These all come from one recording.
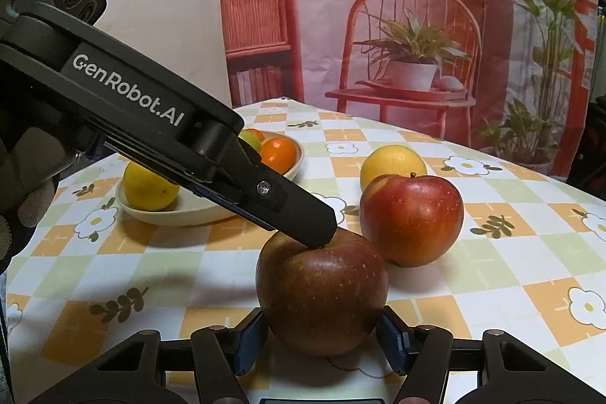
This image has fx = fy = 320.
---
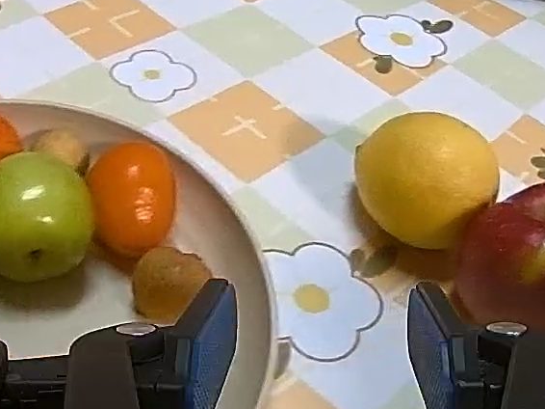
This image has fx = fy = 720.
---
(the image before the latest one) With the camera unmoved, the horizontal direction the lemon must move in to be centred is right.
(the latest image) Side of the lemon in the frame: right.
